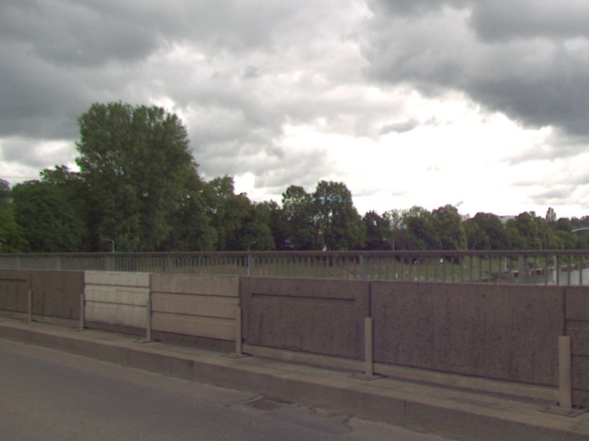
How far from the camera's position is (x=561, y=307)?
4890mm

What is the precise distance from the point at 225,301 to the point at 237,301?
28 centimetres

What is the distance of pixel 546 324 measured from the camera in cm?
498

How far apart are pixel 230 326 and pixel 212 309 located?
1.43 feet

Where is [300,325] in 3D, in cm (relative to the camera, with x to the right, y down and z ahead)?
(8, 105, 727)

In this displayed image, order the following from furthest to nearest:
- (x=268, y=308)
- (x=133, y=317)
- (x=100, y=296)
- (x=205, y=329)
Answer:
(x=100, y=296) → (x=133, y=317) → (x=205, y=329) → (x=268, y=308)

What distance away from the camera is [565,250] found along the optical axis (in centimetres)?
650

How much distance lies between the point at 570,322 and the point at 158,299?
6.10 metres

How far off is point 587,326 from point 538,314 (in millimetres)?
420

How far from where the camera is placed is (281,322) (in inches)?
297

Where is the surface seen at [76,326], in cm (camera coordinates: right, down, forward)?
(-332, 163, 1174)

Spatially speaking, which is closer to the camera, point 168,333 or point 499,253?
point 499,253

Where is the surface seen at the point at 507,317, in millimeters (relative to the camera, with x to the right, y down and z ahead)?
(1674, 744, 5293)

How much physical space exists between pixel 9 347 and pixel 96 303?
1571 mm

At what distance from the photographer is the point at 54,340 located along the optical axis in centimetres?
1096

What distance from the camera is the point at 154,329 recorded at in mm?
9705

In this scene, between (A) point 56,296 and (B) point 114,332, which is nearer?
(B) point 114,332

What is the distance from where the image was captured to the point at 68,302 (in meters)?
12.0

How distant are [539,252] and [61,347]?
7.13m

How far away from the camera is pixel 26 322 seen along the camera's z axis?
13324 mm

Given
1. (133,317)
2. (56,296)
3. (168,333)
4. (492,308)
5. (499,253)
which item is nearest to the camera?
(492,308)

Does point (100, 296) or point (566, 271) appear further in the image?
point (100, 296)

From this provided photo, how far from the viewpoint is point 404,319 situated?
617cm
